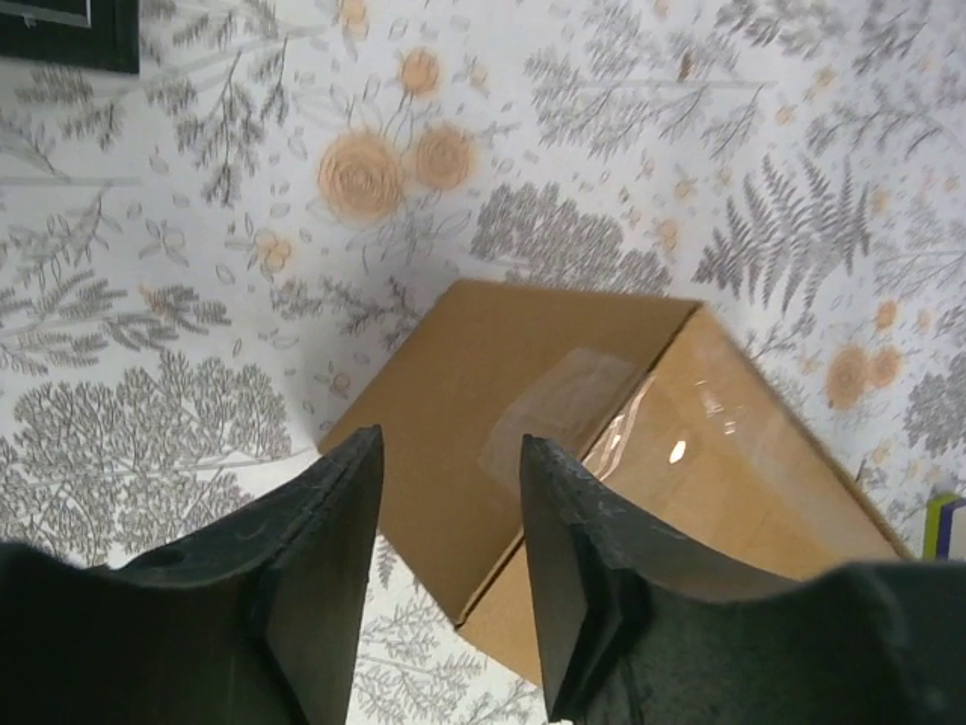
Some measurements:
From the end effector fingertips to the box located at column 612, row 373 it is 61 millimeters.
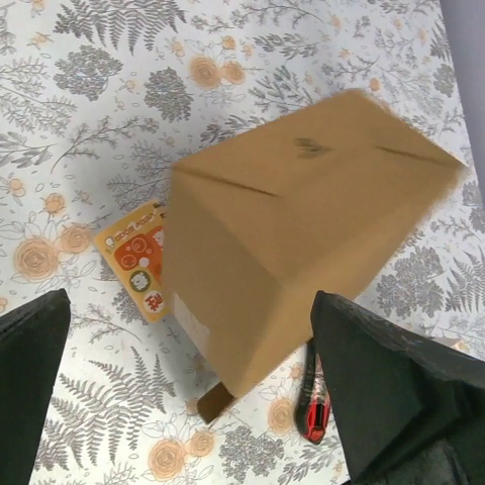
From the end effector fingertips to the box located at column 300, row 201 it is 137 millimeters.
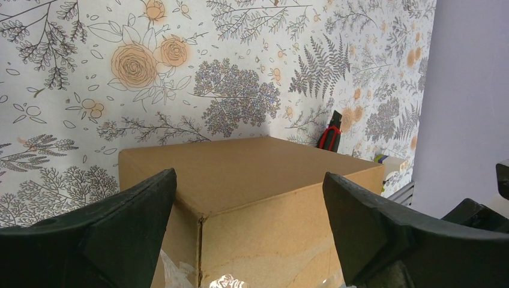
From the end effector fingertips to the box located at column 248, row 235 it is 32 millimeters.
